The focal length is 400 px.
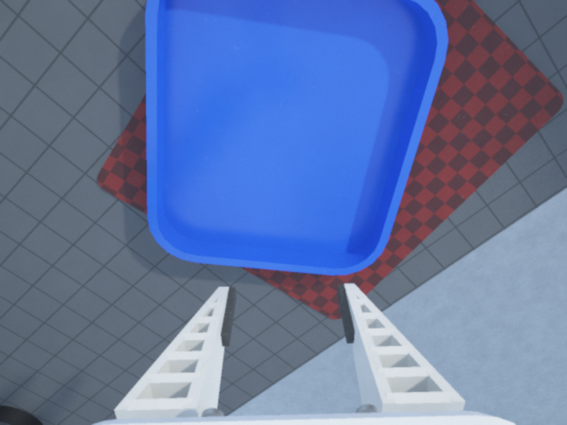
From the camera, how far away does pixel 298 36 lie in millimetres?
283

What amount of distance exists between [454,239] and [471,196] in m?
0.045

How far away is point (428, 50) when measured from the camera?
0.283 metres

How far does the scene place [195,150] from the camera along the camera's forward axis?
318 millimetres

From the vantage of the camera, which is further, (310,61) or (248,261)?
(248,261)

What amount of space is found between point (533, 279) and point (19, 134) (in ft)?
5.503

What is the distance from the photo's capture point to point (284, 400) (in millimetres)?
1759

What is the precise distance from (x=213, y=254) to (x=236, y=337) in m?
0.124

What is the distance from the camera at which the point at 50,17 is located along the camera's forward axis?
10.80 inches

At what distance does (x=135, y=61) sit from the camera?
290 millimetres

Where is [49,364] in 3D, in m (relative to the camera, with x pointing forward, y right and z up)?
(0.427, -0.249, -0.161)

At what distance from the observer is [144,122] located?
1.015 feet

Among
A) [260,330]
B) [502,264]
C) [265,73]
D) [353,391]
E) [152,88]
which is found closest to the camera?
[152,88]

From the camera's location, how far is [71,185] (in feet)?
1.092

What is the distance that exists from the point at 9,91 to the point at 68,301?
7.81 inches

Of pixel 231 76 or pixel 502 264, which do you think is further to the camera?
pixel 502 264

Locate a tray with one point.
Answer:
(285, 127)

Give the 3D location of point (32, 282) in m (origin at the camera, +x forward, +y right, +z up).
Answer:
(0.376, -0.235, -0.065)
